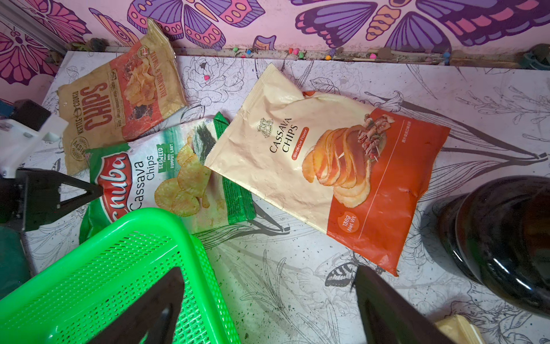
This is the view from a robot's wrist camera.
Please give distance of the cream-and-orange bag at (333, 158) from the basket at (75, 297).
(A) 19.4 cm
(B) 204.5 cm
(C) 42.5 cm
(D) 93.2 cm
(C) 42.5 cm
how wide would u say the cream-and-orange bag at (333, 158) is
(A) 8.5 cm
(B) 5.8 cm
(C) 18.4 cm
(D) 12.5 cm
(C) 18.4 cm
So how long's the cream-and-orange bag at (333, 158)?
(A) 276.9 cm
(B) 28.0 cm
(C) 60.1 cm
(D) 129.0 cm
(B) 28.0 cm
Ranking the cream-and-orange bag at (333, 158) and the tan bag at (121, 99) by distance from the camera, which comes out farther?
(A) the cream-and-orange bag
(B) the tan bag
(B) the tan bag
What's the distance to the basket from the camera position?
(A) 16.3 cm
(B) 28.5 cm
(B) 28.5 cm
